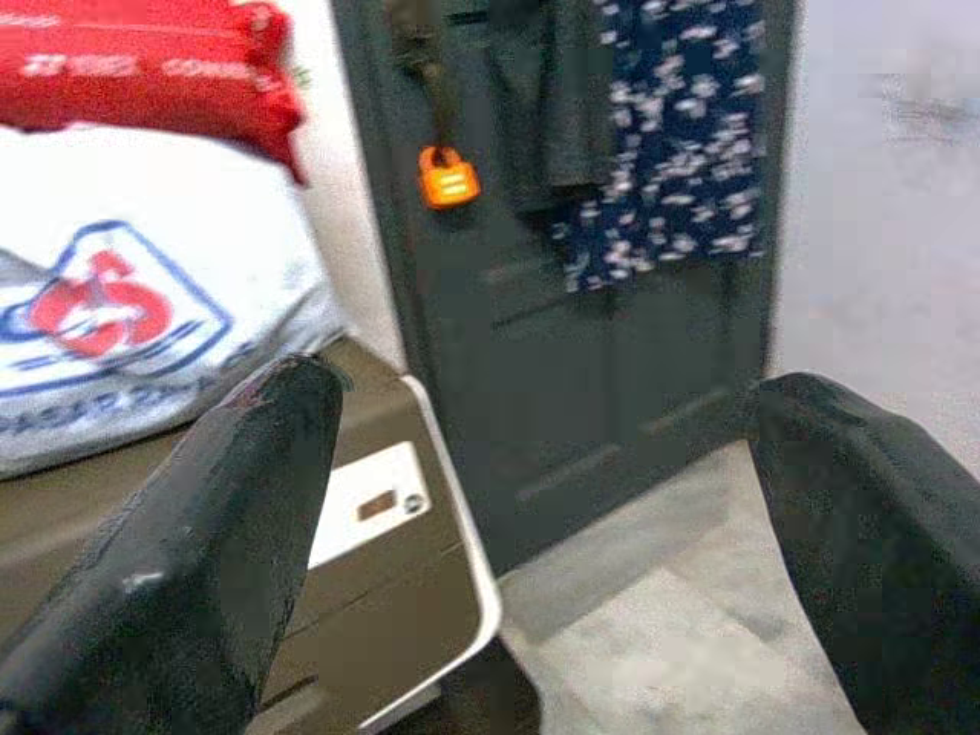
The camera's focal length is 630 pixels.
From the image, the width of the orange padlock near x=446, y=175 is estimated at 8 centimeters.
The dark door near x=613, y=307 and the blue patterned cloth near x=682, y=129 sit about 29 centimeters from each other.
The blue patterned cloth near x=682, y=129 sits 96 centimeters from the camera.
Of the dark door near x=613, y=307 and the orange padlock near x=446, y=175, the one sitting further away is the dark door.
